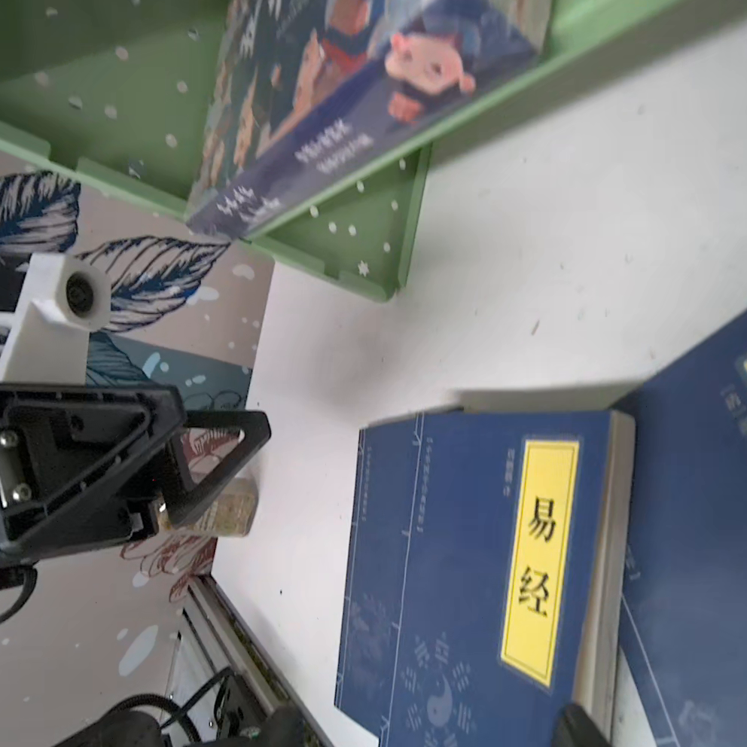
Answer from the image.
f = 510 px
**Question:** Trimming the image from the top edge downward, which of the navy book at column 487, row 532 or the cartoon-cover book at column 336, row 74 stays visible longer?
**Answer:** the navy book

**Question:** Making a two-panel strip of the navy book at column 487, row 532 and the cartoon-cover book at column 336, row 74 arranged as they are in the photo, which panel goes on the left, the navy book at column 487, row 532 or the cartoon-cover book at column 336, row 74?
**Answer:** the cartoon-cover book

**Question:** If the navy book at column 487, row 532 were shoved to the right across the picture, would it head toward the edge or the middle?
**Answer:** the edge

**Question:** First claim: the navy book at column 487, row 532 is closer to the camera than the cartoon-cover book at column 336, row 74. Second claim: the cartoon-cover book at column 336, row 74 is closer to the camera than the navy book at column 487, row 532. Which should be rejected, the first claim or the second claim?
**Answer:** the first claim

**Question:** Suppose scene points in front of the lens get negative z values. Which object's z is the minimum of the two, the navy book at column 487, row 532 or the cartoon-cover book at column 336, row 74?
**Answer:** the navy book

